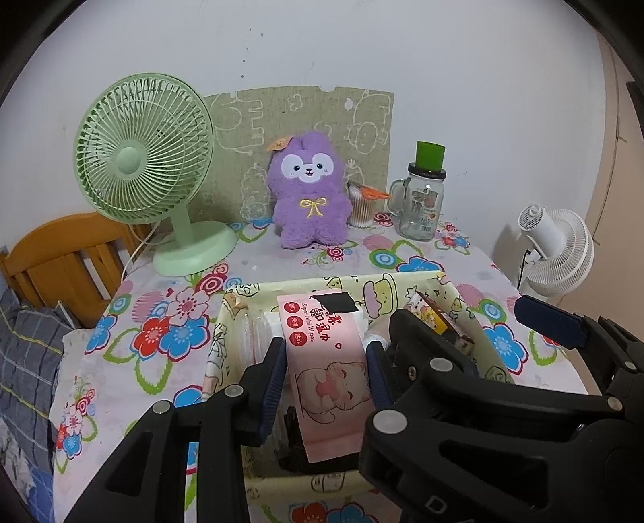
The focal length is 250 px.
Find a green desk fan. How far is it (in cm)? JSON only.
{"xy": [144, 138], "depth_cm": 19.7}
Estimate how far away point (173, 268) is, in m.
0.366
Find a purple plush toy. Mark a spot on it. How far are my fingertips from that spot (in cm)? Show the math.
Where the fingertips would meet: at (324, 345), depth ≈ 13.1 cm
Purple plush toy: at (305, 173), depth ≈ 39.2 cm
Forward = object depth - fingertip depth = 39.2 - 13.1 = 26.1 cm
Right of the fingertips ≈ -3.3 cm
Down from the fingertips ≈ -21.7 cm
Total distance = √(forward² + right² + down²) = √(26.1² + (-3.3)² + (-21.7)²) = 34.1 cm
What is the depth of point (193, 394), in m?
0.213
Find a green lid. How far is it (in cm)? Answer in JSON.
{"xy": [430, 153], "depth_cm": 36.0}
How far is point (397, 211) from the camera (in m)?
0.459
